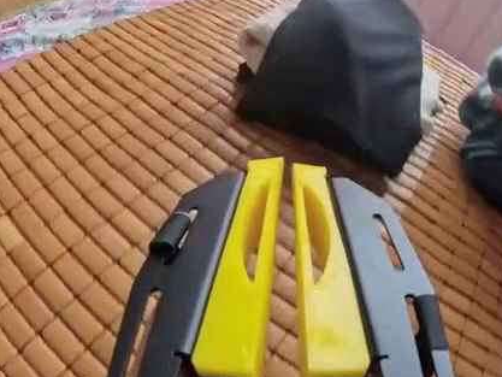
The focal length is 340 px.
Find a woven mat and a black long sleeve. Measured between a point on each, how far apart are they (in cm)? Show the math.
Woven mat: at (9, 198), depth ≈ 29.9 cm
Black long sleeve: at (340, 65), depth ≈ 39.6 cm
Difference in the image plane ≈ 40.4 cm
Depth difference = 39.6 − 29.9 = 9.7 cm
Straight-line distance = √(difference in the image plane² + depth difference²) = √(40.4² + 9.7²) = 41.5 cm
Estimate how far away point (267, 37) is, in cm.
44.5
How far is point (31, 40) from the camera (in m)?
0.475
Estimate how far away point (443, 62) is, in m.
0.773
